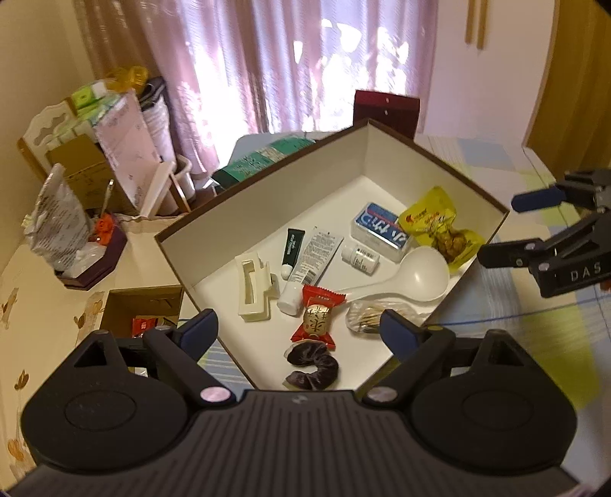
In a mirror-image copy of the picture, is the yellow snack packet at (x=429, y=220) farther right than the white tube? No
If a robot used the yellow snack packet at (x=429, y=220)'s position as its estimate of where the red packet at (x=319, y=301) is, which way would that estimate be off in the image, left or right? Right
